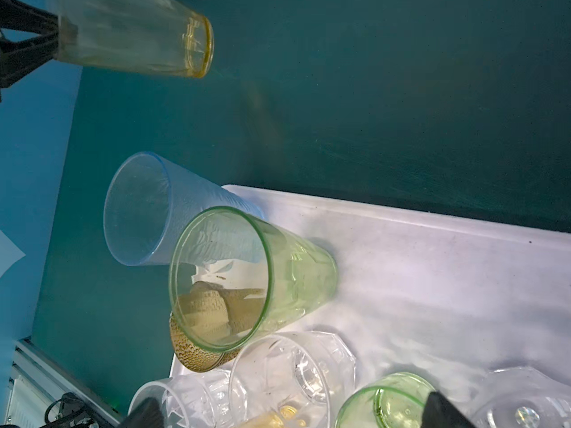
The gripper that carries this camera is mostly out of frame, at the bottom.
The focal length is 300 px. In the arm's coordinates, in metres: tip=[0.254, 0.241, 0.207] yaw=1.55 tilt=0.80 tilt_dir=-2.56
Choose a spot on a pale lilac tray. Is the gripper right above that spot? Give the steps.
Pale lilac tray: at (457, 281)
Where the gripper would land: (394, 335)
Error right in the image ≈ 0.051 m
Error up in the image ≈ 0.042 m
Image right, in the arm's axes = (cos(yaw), sin(yaw)) = (cos(1.55), sin(1.55)) = (0.021, 1.000)
Image up, in the arm's axes = (-sin(yaw), cos(yaw)) = (-1.000, 0.021)
Move = error right · image right + error up · image up = 0.051 · (0.021, 1.000) + 0.042 · (-1.000, 0.021) = (-0.041, 0.052) m
Target = tip + move = (0.254, 0.241) + (-0.041, 0.052) = (0.213, 0.293) m
Length of the move = √((-0.041)² + 0.052²) = 0.066 m
Lined up (within 0.02 m)? 0.066 ≥ 0.02, so no
